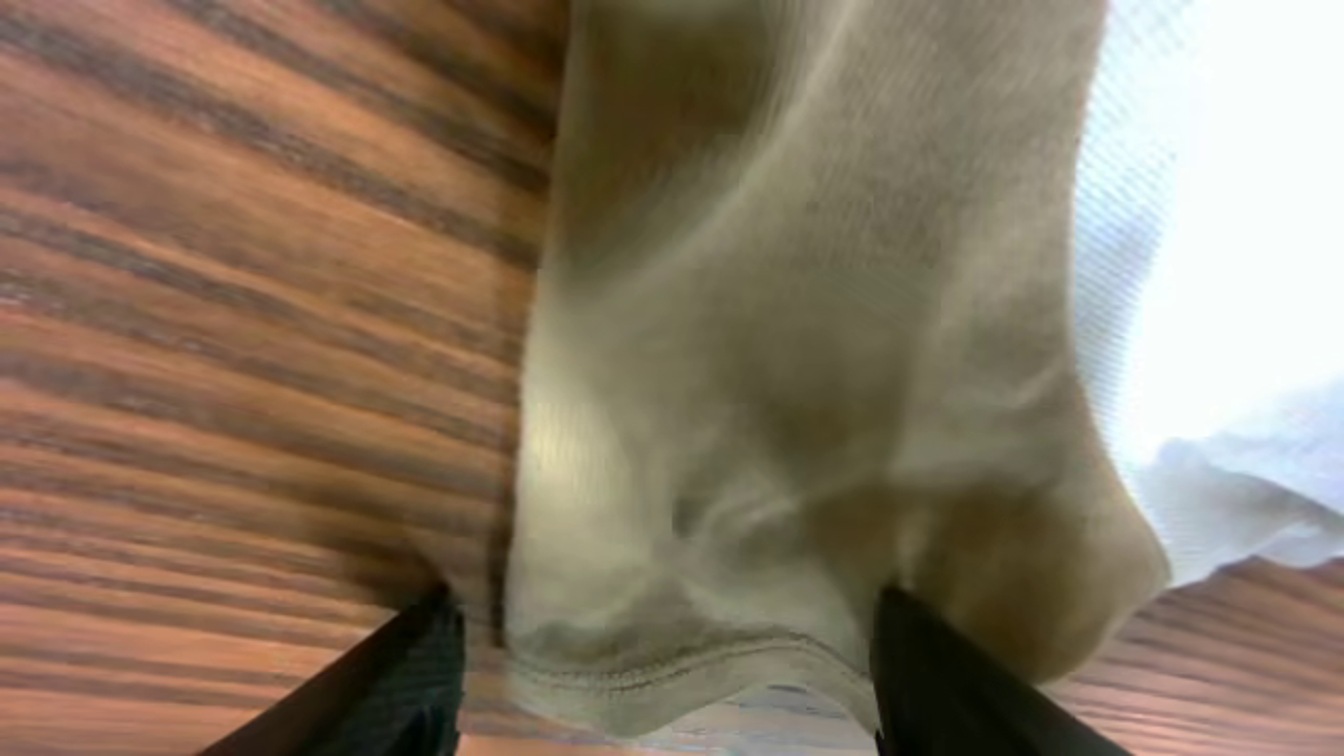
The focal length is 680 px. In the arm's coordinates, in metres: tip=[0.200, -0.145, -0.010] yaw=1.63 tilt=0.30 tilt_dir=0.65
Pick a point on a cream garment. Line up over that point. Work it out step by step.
Cream garment: pixel (809, 433)
Spot straight below the gripper: (662, 592)
Offset right in the image: about 0.019 m
Offset up in the image: about 0.028 m
Image right, in the arm's axes = (cos(yaw), sin(yaw)) = (cos(1.63), sin(1.63)) = (-0.059, 0.998)
Image up, in the arm's axes = (-sin(yaw), cos(yaw)) = (-0.998, -0.059)
Move = offset right * image right + offset up * image up = 0.019 * (-0.059, 0.998) + 0.028 * (-0.998, -0.059) = (-0.029, 0.017) m
Goal = tip + move = (0.200, -0.145) + (-0.029, 0.017) = (0.171, -0.128) m
Length of the move = sqrt((-0.029)^2 + 0.017^2) = 0.034 m
Lined up already (within 0.02 m)? 0.034 >= 0.02, so no
